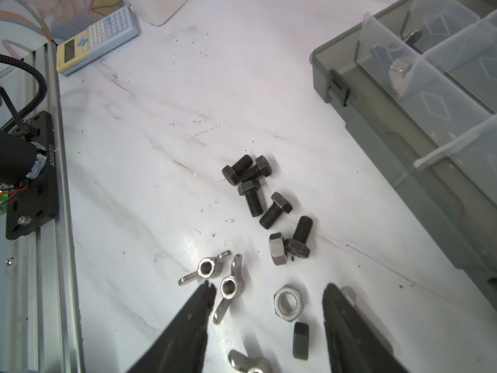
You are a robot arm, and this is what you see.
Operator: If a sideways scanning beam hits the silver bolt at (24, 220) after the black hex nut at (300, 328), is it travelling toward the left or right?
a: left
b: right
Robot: a
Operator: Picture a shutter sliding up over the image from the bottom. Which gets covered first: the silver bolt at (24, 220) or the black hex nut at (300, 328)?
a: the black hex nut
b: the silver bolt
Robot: a
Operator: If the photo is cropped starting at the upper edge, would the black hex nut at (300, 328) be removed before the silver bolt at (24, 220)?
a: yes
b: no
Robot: b
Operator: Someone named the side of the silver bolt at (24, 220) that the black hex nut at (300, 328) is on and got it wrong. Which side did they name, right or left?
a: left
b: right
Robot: a
